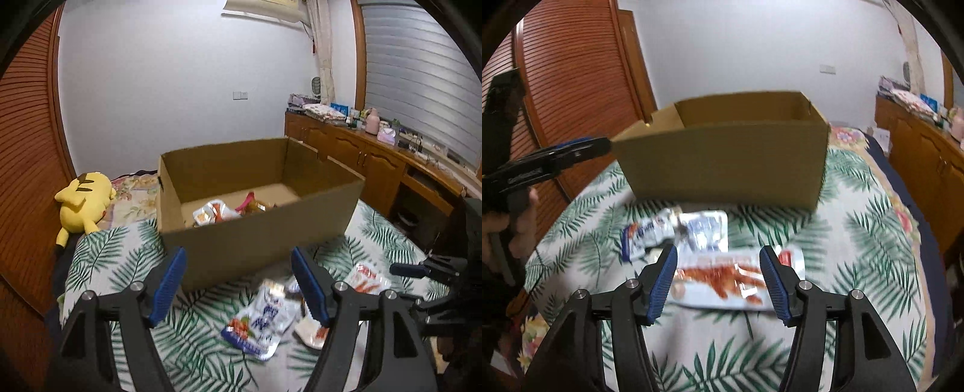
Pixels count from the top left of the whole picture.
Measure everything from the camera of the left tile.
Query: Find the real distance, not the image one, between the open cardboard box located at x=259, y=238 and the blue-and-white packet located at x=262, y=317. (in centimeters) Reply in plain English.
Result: The real-world distance between the open cardboard box located at x=259, y=238 and the blue-and-white packet located at x=262, y=317 is approximately 9.6 cm.
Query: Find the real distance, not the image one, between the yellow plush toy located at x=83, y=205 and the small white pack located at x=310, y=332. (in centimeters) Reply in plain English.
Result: The real-world distance between the yellow plush toy located at x=83, y=205 and the small white pack located at x=310, y=332 is approximately 89.7 cm.
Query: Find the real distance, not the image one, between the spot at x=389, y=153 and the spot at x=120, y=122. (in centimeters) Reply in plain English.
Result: The real-world distance between the spot at x=389, y=153 and the spot at x=120, y=122 is approximately 233.8 cm.
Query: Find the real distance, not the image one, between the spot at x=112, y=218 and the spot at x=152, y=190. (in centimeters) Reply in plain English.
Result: The real-world distance between the spot at x=112, y=218 and the spot at x=152, y=190 is approximately 31.6 cm.
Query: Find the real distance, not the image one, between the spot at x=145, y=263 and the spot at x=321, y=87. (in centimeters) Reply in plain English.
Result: The real-world distance between the spot at x=145, y=263 and the spot at x=321, y=87 is approximately 221.7 cm.
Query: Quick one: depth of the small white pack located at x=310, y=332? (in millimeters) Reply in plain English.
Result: The small white pack located at x=310, y=332 sits 170 mm from the camera.
